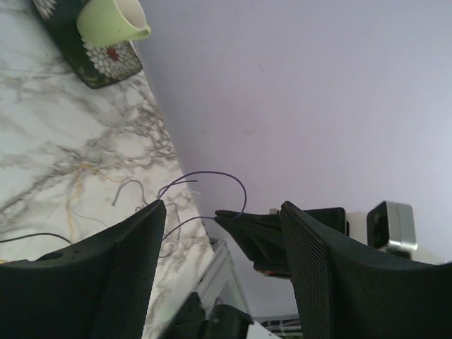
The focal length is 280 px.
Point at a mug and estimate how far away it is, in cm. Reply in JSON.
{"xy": [107, 22], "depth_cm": 46.9}
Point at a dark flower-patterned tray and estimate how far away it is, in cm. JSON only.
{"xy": [101, 67], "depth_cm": 52.9}
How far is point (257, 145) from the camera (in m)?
0.714
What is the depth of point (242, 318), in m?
0.496
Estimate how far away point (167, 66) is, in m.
0.735
